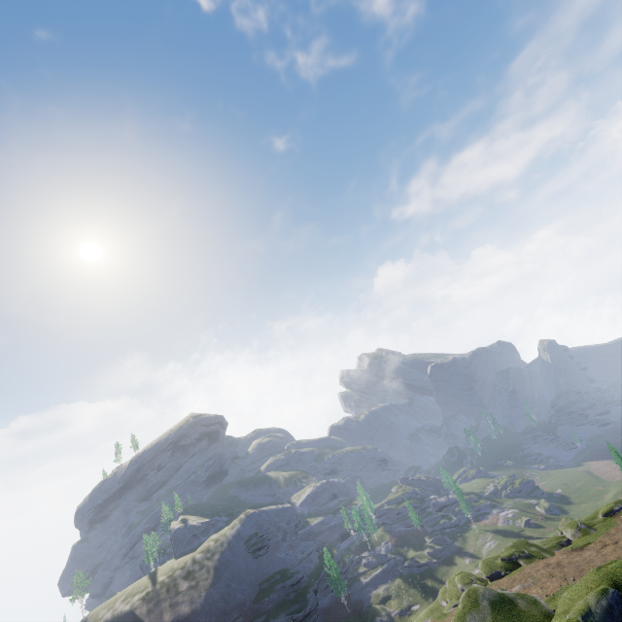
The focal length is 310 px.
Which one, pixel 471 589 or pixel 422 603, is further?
pixel 422 603

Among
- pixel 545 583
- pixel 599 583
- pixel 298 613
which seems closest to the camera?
pixel 599 583

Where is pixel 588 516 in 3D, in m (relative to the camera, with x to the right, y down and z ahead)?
(47.15, 34.93, 52.84)

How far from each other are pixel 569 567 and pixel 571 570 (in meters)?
0.82

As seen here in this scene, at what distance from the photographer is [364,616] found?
260 ft

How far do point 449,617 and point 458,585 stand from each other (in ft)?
20.9

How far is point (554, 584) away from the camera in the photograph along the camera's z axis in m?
39.2

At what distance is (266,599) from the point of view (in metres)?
79.6

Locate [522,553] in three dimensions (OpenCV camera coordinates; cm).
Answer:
(3188, 3657, 4691)

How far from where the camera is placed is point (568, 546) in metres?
47.6

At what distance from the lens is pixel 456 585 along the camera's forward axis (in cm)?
4700

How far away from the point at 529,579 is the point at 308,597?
2378 inches

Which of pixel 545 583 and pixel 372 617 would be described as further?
pixel 372 617

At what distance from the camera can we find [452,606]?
4312 cm

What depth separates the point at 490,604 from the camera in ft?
98.0

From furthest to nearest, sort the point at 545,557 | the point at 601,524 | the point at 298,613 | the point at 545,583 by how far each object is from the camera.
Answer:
the point at 298,613 → the point at 601,524 → the point at 545,557 → the point at 545,583

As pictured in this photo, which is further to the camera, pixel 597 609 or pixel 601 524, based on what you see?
pixel 601 524

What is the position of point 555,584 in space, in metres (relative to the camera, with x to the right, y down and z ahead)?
(30.73, 34.39, 39.09)

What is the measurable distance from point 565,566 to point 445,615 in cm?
1749

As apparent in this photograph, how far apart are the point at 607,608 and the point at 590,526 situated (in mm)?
37184

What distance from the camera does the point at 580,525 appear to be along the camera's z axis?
50.4m

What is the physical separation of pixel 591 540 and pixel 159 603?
305ft

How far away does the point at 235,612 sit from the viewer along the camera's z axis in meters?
77.2
